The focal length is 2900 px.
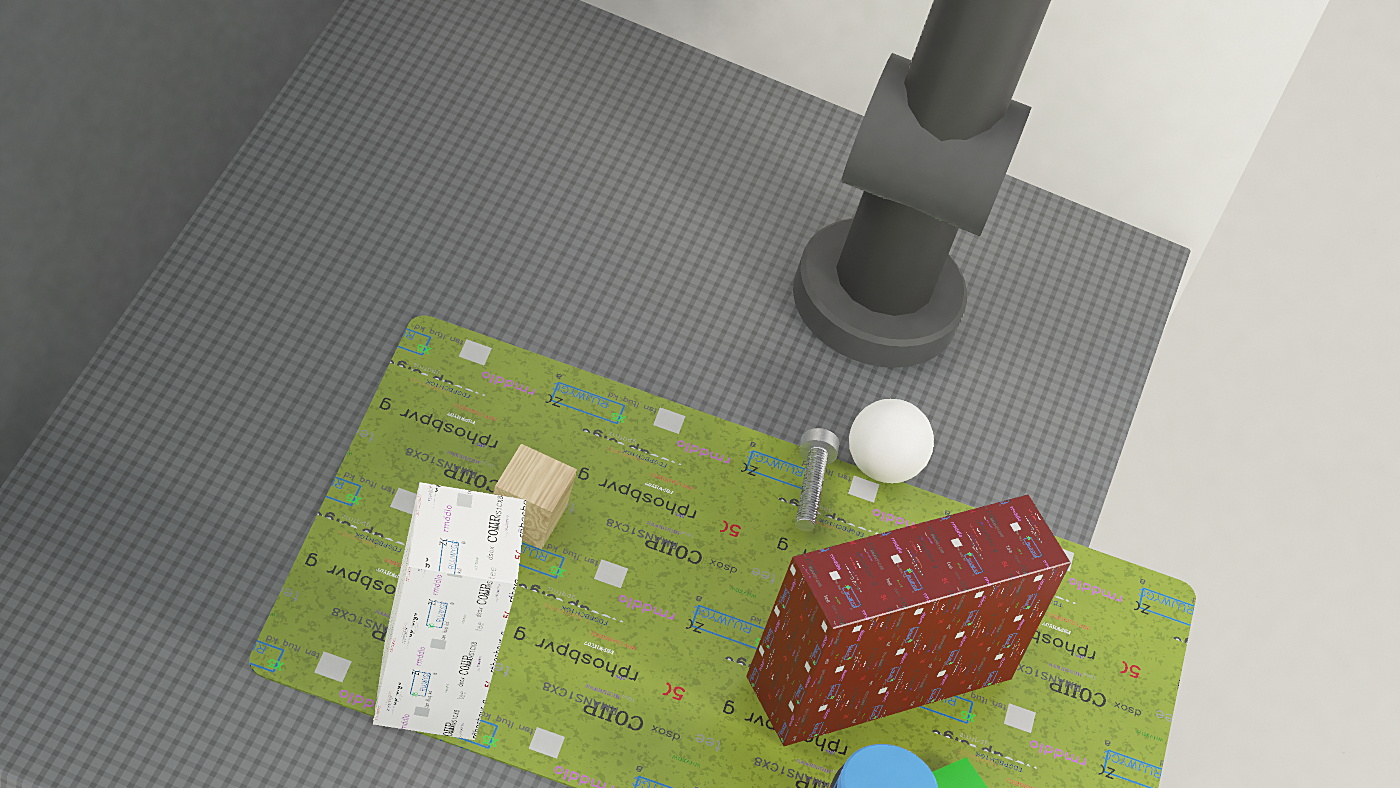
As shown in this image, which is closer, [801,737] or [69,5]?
[69,5]

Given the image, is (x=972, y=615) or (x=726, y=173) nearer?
(x=972, y=615)

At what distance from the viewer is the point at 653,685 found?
2.135m

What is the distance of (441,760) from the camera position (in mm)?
2059

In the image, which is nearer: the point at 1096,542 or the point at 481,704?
the point at 481,704

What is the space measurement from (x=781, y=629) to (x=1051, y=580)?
0.200 m

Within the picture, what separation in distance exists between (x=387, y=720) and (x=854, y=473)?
456mm

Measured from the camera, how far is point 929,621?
2067 mm

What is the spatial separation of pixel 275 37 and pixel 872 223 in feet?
1.671

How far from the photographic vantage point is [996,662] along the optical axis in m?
2.170

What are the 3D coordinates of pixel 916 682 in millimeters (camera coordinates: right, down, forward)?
(159, 212, 2137)

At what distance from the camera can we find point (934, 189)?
2246 mm

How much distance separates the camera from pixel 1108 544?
316.7 centimetres

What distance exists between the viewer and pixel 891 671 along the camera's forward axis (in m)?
2.104

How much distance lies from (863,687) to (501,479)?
1.025 feet

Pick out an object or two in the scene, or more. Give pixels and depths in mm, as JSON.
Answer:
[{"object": "ball", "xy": [891, 440], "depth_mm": 2257}, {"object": "box", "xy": [449, 610], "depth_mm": 1954}]

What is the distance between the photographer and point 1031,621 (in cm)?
214.1

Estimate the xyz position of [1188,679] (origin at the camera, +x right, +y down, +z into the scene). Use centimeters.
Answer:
(51.7, 30.2, 307.0)
